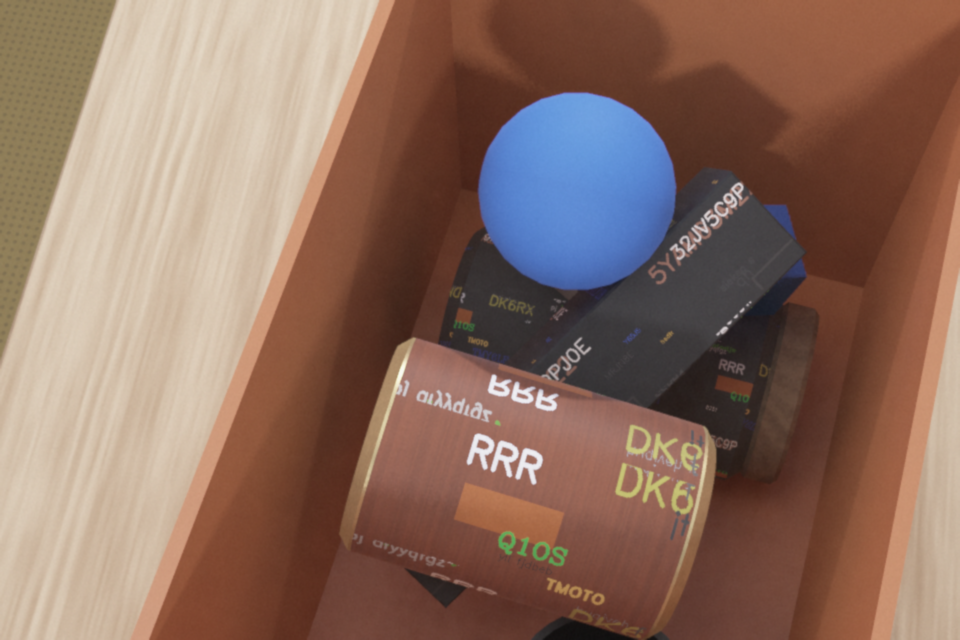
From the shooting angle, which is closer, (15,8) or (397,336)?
(397,336)

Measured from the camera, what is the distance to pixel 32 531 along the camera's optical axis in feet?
2.236

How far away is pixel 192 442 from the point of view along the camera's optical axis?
2.288ft

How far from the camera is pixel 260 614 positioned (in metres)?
0.562

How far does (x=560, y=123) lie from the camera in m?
0.516

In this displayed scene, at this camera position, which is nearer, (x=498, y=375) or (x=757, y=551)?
(x=498, y=375)

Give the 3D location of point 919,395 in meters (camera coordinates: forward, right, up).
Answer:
(0.464, 0.128, -0.022)

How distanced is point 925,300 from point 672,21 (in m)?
0.151

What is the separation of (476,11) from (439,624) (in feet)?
0.819

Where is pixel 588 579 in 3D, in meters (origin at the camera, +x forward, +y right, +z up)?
(0.501, 0.034, -0.082)

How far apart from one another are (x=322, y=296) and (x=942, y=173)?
21.4cm

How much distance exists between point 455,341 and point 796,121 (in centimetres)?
15.9

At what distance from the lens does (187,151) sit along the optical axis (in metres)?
0.761

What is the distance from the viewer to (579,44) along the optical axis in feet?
2.019

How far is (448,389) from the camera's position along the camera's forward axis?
1.657ft

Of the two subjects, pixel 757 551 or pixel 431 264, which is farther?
pixel 431 264

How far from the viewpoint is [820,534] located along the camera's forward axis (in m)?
0.632
